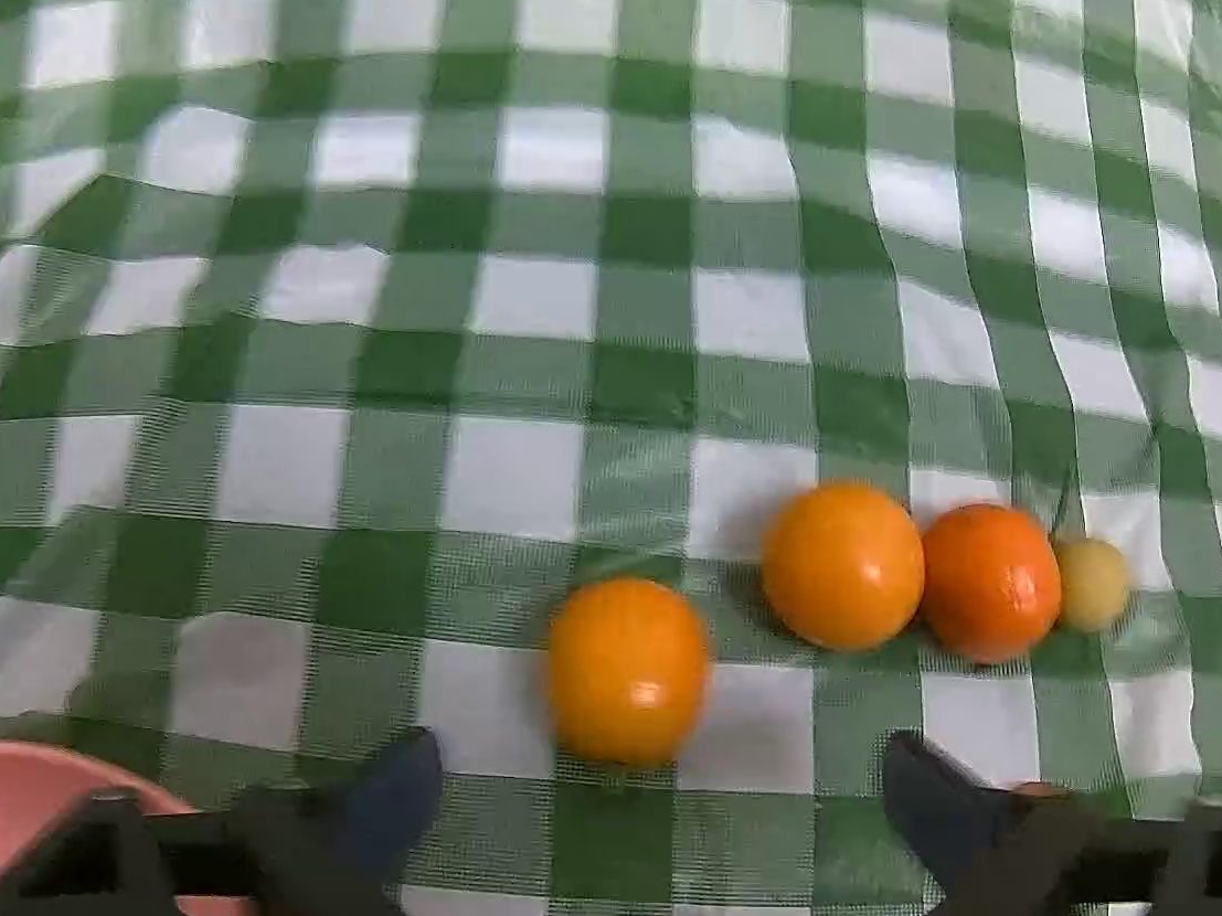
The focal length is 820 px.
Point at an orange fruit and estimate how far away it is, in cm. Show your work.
Position in the image: (846, 551)
Opposite edges: (842, 481), (842, 649)
Size in pixels = 649 − 481 = 168 px
Actual size ≈ 3.8 cm
Depth = focal length × actual size / size in pixels = 820 × 3.8 / 168 = 18.5 cm
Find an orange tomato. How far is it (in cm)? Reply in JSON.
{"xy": [994, 596], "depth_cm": 17.9}
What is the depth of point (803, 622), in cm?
18.4
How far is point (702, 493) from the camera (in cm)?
20.4
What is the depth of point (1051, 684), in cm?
19.9
